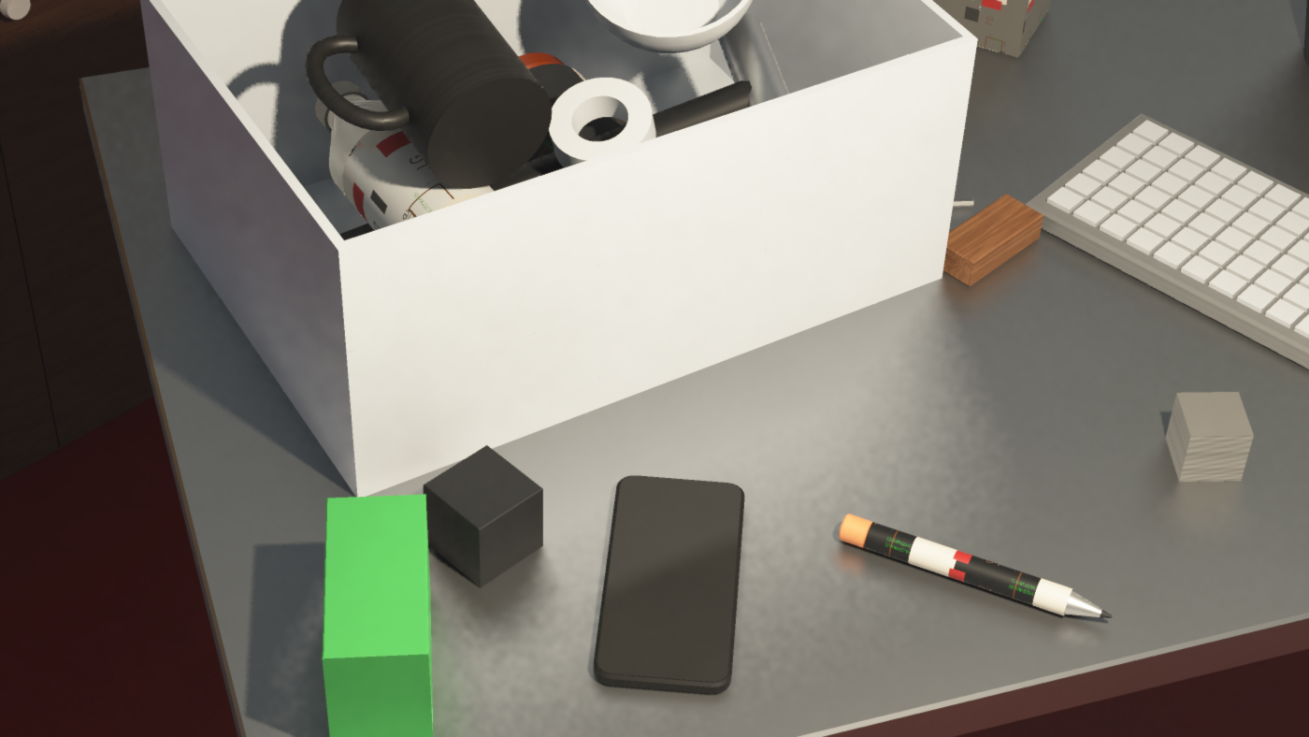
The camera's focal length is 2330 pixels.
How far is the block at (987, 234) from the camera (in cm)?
139.8
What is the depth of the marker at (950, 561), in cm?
118.5
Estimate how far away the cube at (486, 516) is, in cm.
119.5
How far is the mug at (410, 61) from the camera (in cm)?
128.6
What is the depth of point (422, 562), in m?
1.109
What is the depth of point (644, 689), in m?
1.144
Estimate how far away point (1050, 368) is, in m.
1.327
